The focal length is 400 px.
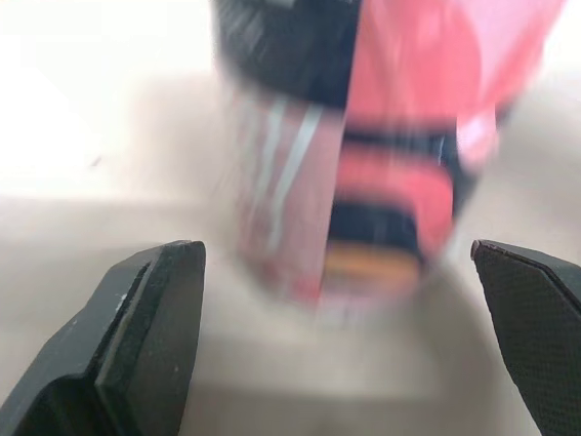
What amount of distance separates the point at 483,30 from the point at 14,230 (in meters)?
0.128

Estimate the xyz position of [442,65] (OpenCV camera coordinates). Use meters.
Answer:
(0.024, -0.024, 0.061)

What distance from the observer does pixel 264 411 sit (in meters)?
0.084

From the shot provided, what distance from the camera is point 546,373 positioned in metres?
0.071

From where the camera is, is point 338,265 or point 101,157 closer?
point 338,265

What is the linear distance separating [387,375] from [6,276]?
3.90 inches

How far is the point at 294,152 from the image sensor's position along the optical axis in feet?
0.230

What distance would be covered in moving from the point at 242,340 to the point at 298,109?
0.055 metres

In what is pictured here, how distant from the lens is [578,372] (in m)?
0.064

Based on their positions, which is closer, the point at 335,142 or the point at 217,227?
the point at 335,142

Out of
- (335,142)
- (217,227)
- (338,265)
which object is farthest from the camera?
(217,227)

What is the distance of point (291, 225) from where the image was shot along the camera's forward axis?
0.273ft

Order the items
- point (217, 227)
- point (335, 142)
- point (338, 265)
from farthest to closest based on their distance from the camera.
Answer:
point (217, 227) > point (338, 265) > point (335, 142)

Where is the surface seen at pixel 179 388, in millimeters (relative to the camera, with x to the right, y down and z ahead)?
(-21, 32, 75)

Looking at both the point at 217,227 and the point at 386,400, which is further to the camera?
the point at 217,227

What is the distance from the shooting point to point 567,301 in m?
0.066

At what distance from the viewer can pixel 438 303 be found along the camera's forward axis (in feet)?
0.329

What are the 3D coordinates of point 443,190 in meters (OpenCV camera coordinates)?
(0.031, -0.006, 0.081)

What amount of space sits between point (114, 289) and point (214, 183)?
2.70 inches

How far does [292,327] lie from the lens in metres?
0.096

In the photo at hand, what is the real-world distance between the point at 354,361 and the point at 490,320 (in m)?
0.036

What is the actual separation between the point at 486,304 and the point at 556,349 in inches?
1.26

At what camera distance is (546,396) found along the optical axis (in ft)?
0.232
